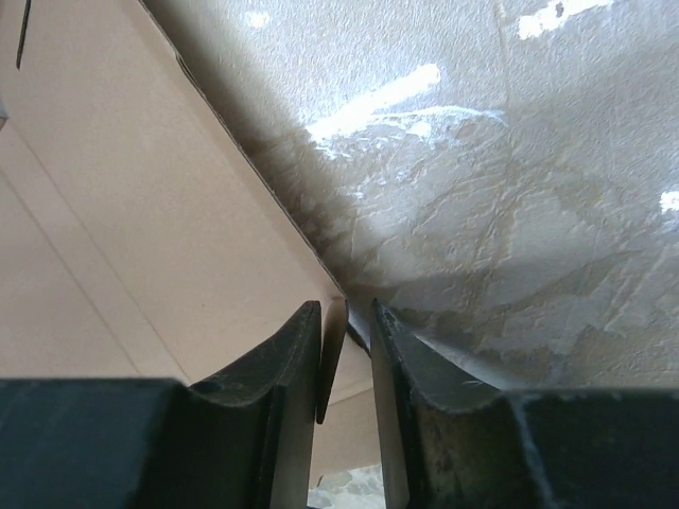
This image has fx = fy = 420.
Comparing the spot at pixel column 487, row 180 and the spot at pixel column 364, row 323, the smaller distance from the camera belongs to the spot at pixel column 487, row 180.
Seen from the camera, the spot at pixel column 424, row 105 lies at a depth of 117 millimeters.
The spot at pixel column 469, row 16 is at a depth of 104 millimeters.
From where the picture was taken, the spot at pixel column 549, row 226 is about 112 millimeters away.
Between the spot at pixel column 285, row 364 and the spot at pixel column 100, row 86, the distance is 177 millimeters.
The straight-line distance between the spot at pixel column 469, row 16 and the spot at pixel column 424, row 105 is 24 millimeters.
